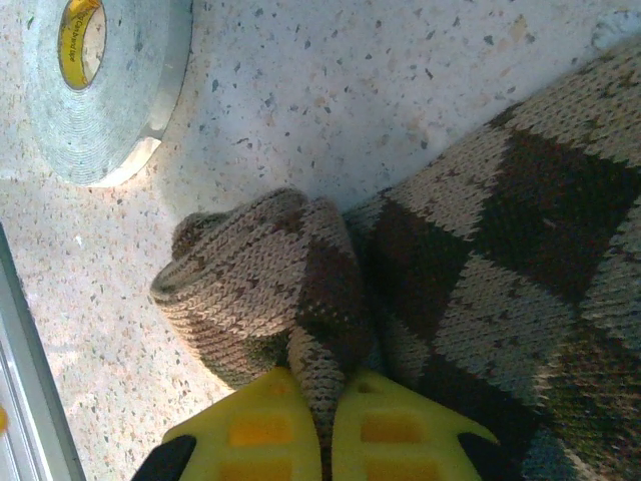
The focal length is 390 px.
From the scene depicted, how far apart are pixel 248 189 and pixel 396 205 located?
0.06m

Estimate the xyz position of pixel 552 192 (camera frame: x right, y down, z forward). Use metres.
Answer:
(0.043, -0.010, 0.073)

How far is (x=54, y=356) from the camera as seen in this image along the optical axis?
8.66 inches

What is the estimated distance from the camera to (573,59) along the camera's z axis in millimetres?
83

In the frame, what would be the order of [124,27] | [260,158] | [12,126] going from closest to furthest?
[260,158] → [124,27] → [12,126]

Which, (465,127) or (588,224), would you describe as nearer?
(588,224)

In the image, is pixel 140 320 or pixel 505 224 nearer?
pixel 505 224

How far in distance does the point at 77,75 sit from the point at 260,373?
0.18 meters

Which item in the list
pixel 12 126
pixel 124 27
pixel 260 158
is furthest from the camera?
pixel 12 126

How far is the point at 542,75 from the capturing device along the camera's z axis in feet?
0.28

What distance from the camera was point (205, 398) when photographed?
152 mm

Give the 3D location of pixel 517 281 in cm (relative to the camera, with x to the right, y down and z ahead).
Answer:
(3.8, 0.7, 7.7)

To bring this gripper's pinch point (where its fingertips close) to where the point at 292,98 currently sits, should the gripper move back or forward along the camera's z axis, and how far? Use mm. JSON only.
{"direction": "forward", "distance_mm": 30}

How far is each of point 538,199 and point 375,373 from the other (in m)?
0.05

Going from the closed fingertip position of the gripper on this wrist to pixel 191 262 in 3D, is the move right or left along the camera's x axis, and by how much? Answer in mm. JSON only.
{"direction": "left", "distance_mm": 30}

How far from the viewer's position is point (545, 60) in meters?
0.09

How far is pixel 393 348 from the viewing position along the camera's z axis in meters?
0.09

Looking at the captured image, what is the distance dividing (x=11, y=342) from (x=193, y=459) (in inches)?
10.66

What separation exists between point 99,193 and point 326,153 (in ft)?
0.42

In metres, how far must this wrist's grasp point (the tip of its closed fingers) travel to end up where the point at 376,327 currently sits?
0.02

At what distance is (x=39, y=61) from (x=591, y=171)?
23.5 centimetres

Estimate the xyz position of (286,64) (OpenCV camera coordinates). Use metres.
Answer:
(-0.011, -0.057, 0.123)

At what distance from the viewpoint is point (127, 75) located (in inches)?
5.98

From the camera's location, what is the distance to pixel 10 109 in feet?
0.77

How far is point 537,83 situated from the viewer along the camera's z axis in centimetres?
8.7

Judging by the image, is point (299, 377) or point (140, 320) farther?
point (140, 320)

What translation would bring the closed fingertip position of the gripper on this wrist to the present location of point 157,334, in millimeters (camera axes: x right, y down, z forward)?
(-72, 4, 74)
